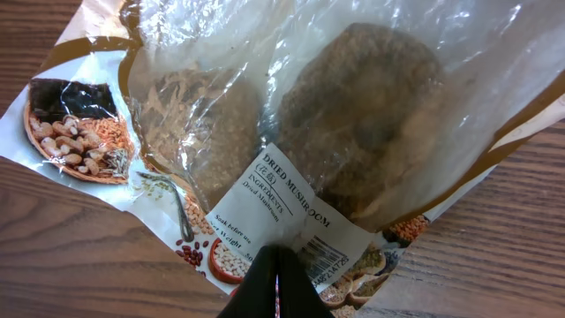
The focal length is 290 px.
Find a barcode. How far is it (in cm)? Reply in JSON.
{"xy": [319, 255], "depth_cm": 9.6}
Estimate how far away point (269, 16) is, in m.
0.098
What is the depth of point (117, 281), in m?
0.154
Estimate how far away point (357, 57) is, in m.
0.091
